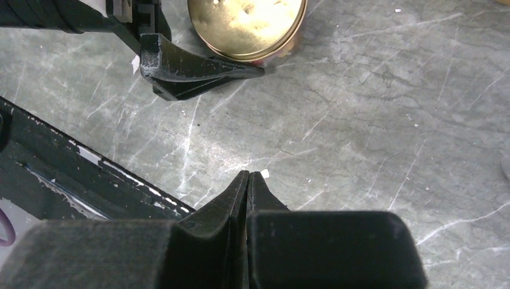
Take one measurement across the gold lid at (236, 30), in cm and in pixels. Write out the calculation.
True size ≈ 7.0 cm
Opposite edges: (196, 30), (295, 30)
Size in pixels = 295 - 196 = 99 px
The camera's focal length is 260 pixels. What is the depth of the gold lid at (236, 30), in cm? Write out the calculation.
Distance from the camera = focal length × true size / size in pixels = 260 × 7.0 / 99 = 18.4 cm
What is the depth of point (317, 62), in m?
0.232
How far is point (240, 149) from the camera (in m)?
0.259
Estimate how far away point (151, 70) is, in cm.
13.0
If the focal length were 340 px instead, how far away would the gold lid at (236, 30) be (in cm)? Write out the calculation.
Distance from the camera = focal length × true size / size in pixels = 340 × 7.0 / 99 = 24.0 cm
